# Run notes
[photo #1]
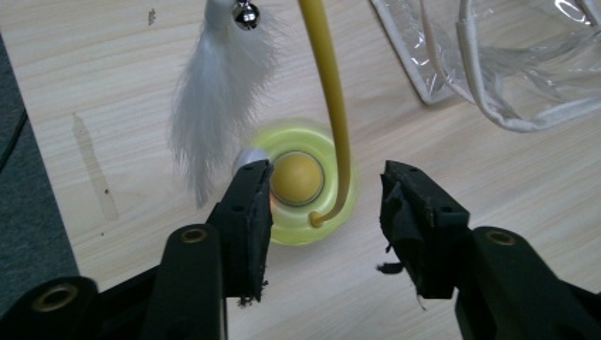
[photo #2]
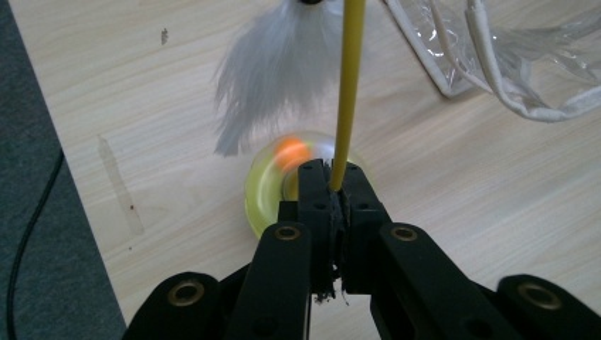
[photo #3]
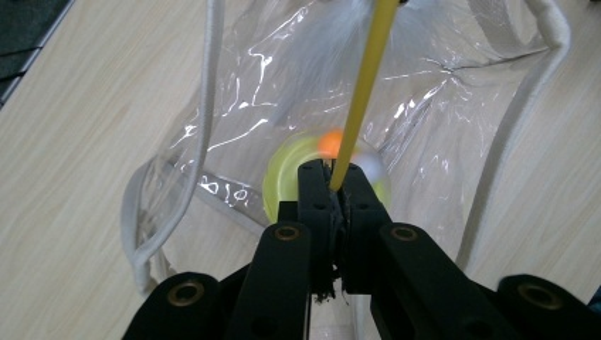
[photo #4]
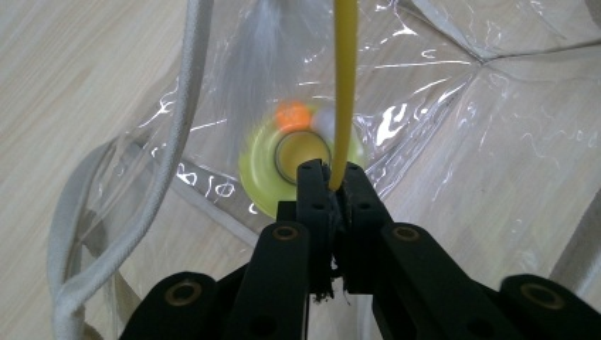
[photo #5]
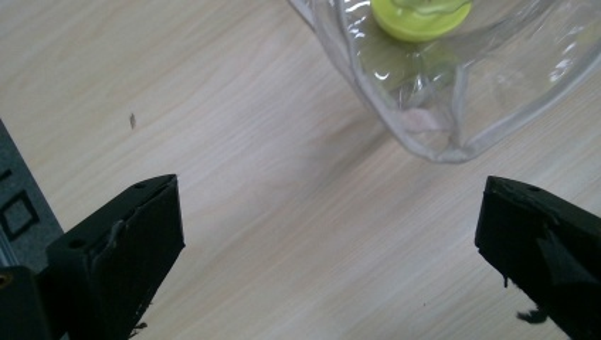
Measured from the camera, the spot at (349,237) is 27.4 cm away.
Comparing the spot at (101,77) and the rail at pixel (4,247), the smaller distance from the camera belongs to the spot at (101,77).
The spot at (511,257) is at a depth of 8.1 cm.
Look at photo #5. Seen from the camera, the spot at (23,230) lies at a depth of 97.9 cm.
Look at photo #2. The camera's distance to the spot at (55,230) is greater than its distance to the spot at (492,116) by 58.7 cm.
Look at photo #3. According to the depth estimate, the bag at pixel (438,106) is 30.3 cm from the camera.
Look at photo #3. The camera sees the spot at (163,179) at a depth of 31.4 cm.
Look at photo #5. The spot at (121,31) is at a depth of 32.2 cm.
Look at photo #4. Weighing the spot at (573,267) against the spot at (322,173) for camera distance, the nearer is the spot at (322,173).
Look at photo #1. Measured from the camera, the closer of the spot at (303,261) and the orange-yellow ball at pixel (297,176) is the orange-yellow ball at pixel (297,176).
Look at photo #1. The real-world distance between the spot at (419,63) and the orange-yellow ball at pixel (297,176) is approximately 18.7 cm.
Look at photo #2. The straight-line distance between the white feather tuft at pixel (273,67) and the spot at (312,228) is 21.3 cm.
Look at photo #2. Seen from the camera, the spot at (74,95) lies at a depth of 26.2 cm.
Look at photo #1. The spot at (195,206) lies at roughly 24.6 cm from the camera.
